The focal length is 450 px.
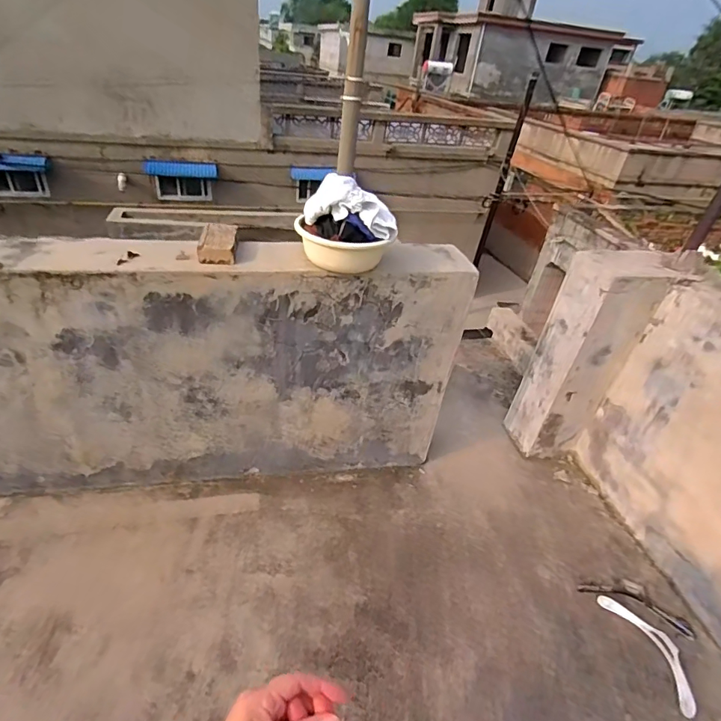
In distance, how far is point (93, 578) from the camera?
144.5 cm

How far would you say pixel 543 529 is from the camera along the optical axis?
1944mm

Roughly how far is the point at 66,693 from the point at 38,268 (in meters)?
1.23

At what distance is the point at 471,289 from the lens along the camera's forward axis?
1600 millimetres

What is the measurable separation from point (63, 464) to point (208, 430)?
57.1 cm

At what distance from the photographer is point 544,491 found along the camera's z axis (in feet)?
6.70

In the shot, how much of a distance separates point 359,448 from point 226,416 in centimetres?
60.4

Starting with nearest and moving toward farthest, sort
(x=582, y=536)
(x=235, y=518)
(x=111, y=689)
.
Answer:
(x=111, y=689) → (x=235, y=518) → (x=582, y=536)

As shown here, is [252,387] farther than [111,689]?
Yes

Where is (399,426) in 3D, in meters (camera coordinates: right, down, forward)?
(0.165, 0.294, 1.935)

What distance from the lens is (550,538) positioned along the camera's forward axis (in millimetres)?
1926

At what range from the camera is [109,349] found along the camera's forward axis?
56.79 inches

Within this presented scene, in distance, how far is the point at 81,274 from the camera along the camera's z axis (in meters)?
1.31

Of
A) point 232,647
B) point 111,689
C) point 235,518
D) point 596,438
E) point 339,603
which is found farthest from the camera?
point 596,438

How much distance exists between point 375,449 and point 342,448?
154mm

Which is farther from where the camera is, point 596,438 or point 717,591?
point 596,438

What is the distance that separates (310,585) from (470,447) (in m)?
1.09

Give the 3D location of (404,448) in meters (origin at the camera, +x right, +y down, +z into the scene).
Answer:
(0.193, 0.404, 2.011)

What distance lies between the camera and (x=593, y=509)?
2.05 meters

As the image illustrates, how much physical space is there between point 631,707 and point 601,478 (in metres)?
0.95

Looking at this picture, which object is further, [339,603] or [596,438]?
[596,438]

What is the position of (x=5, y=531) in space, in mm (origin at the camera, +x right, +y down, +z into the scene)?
(-1342, 647, 1574)

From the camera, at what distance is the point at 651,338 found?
186.7 centimetres
